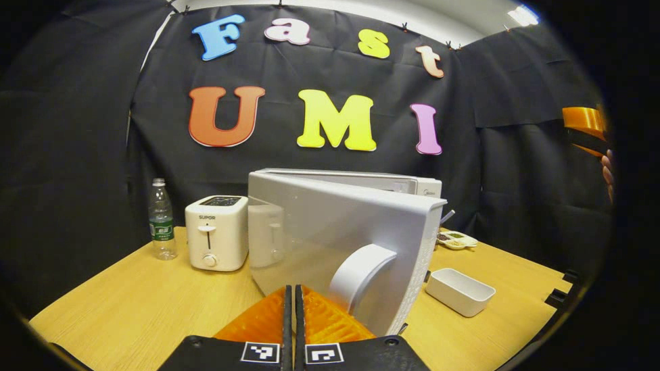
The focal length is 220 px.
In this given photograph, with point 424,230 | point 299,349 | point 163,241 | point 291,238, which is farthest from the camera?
point 163,241

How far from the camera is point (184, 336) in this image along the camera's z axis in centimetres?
17.2

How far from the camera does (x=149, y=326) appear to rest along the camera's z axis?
158 millimetres

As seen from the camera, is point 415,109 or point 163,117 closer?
point 163,117

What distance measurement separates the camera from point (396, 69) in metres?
0.943

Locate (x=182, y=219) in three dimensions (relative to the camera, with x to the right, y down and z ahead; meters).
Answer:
(-0.551, 0.144, 0.670)

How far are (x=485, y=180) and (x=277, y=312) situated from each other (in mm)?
1284

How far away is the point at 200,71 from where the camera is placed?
26.31 inches

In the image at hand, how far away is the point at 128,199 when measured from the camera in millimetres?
536

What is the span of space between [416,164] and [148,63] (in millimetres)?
1318

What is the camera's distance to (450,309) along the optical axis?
28.7 cm

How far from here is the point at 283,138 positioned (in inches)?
31.46

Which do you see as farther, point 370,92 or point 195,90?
point 370,92

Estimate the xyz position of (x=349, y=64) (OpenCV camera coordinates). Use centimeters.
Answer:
(11.6, -65.2, 88.1)

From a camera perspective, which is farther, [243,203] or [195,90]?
[195,90]

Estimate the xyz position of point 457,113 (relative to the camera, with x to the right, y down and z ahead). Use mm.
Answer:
(733, -455, 1009)

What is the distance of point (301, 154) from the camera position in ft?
2.700

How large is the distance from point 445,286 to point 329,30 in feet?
4.126

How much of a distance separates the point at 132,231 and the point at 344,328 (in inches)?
34.97

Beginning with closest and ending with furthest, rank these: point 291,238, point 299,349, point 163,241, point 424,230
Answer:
1. point 299,349
2. point 424,230
3. point 291,238
4. point 163,241

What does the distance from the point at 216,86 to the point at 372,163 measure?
2.435 ft

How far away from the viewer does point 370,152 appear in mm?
899

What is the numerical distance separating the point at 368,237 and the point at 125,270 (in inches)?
19.56
